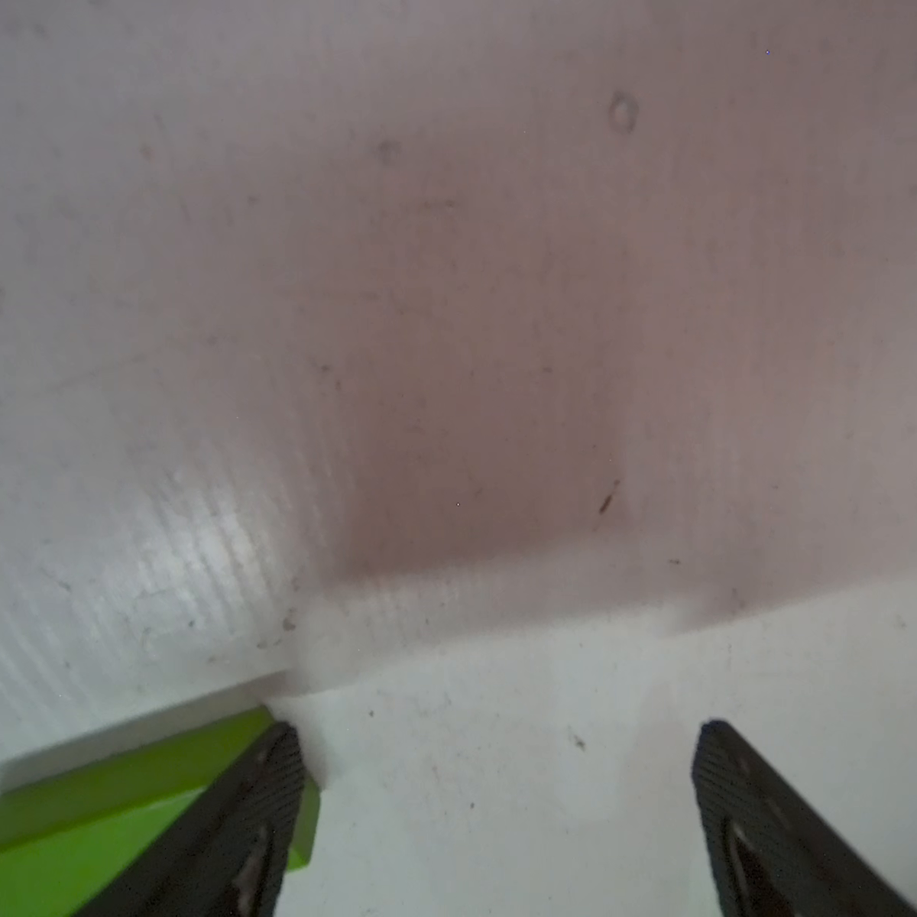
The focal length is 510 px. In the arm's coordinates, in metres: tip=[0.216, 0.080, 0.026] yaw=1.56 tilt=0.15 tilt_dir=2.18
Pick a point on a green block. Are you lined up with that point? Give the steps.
Green block: pixel (63, 832)
Going straight down, the gripper lands at: (501, 673)
Gap right in the image ~ -0.084 m
Gap up in the image ~ -0.015 m
Image right, in the arm's axes = (cos(yaw), sin(yaw)) = (cos(1.56), sin(1.56)) = (0.011, 1.000)
Image up, in the arm's axes = (-sin(yaw), cos(yaw)) = (-1.000, 0.011)
Move = gap right * image right + gap up * image up = -0.084 * (0.011, 1.000) + (-0.015) * (-1.000, 0.011) = (0.014, -0.084) m
Target = tip + move = (0.216, 0.080) + (0.014, -0.084) = (0.230, -0.004) m
Distance to move = sqrt(0.014**2 + (-0.084)**2) = 0.085 m
Lined up (within 0.02 m)? 0.085 >= 0.02, so no
